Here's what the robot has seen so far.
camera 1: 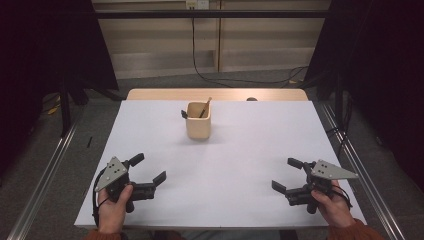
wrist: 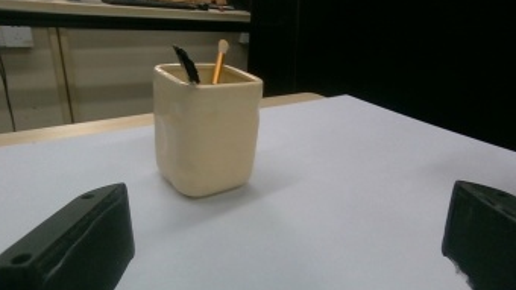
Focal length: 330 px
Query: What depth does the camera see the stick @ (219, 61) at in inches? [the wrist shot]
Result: 13.2
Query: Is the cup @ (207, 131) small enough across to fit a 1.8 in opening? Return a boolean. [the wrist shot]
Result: False
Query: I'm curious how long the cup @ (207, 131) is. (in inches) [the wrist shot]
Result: 5.3
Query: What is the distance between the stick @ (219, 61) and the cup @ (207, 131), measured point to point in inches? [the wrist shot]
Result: 3.9
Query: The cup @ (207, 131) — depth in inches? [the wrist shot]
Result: 10.9
